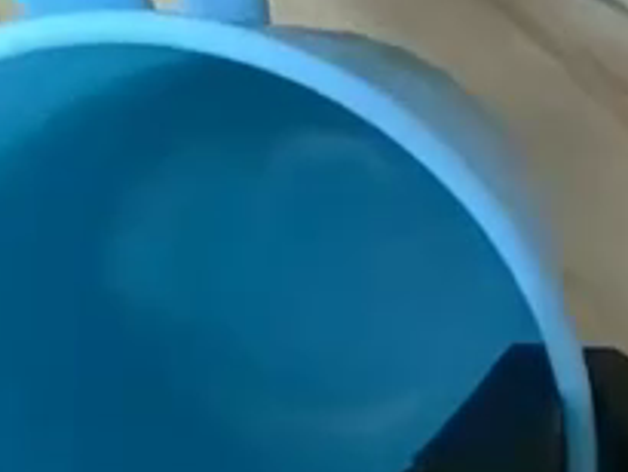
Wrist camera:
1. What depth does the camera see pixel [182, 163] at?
The depth is 0.160 m.
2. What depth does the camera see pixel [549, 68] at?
The depth is 0.213 m.
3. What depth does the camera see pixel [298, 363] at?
The depth is 0.167 m.
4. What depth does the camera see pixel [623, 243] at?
The depth is 0.217 m.
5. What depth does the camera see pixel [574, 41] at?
The depth is 0.210 m.
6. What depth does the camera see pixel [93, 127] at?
The depth is 0.140 m.
